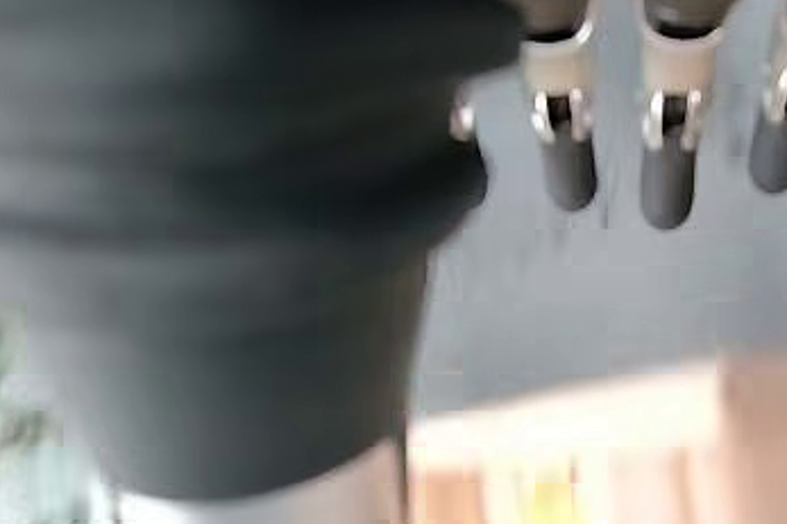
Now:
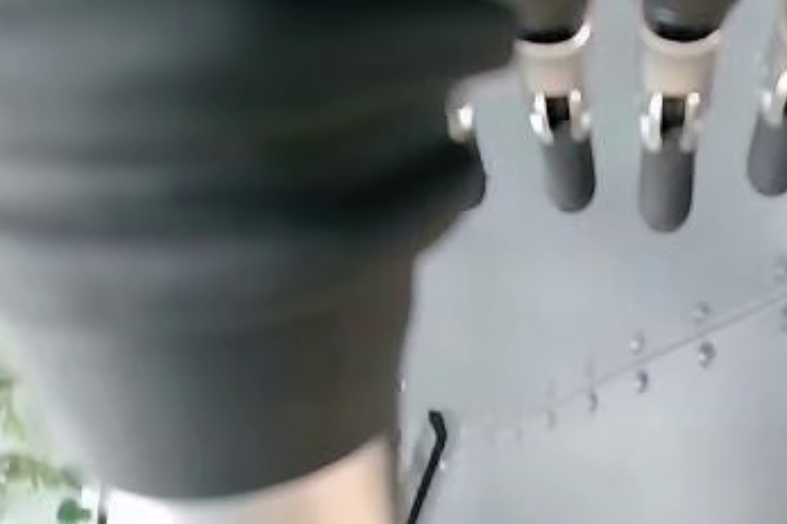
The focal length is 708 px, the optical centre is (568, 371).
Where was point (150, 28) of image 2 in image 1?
on the gripper
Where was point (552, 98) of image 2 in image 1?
on the gripper
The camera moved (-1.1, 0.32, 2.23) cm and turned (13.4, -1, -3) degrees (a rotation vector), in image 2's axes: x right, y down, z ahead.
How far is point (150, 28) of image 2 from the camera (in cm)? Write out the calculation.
Match in image 1: it moves with the camera, so can't triangulate
Depth: about 4.3 cm
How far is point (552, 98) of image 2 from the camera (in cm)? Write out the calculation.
Match in image 1: it moves with the camera, so can't triangulate
Depth: about 15.4 cm
